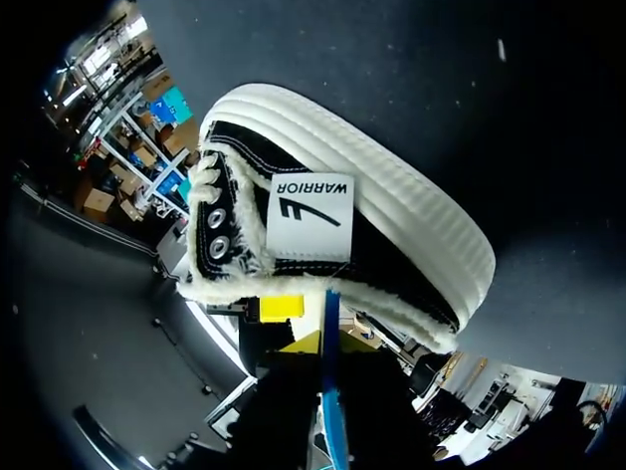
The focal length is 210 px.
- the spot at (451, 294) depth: 0.067 metres
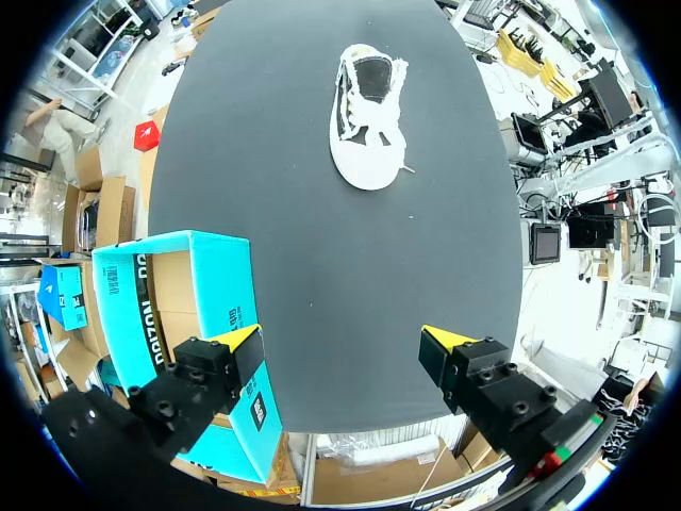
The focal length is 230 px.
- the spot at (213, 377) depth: 0.061 metres
